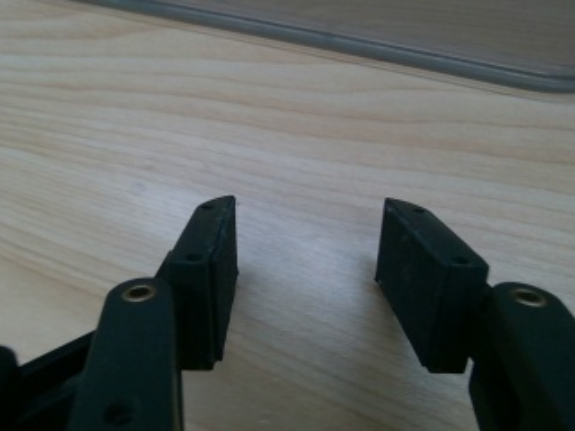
The tray at 453,45 is further than pixel 299,342 by how much?
Answer:
approximately 60 millimeters
How far does pixel 471,228 lie from the point of view of this shot?
Answer:
approximately 122 millimeters
Work out how far pixel 430,293 is from the camera's viewpoint.
Answer:
approximately 73 millimeters
